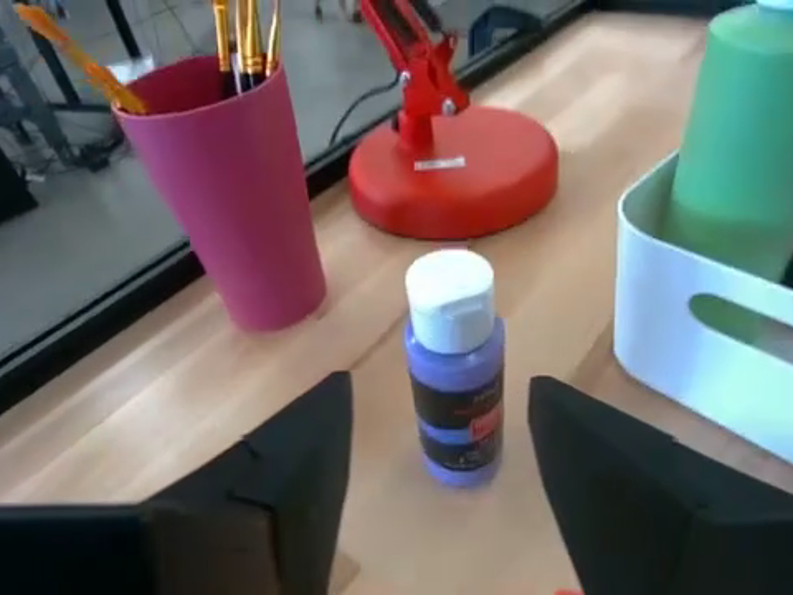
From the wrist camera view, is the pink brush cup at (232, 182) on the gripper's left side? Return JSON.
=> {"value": true}
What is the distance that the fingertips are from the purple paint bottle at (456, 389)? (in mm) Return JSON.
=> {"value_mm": 63}
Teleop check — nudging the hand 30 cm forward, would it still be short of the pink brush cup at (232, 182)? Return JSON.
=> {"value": false}
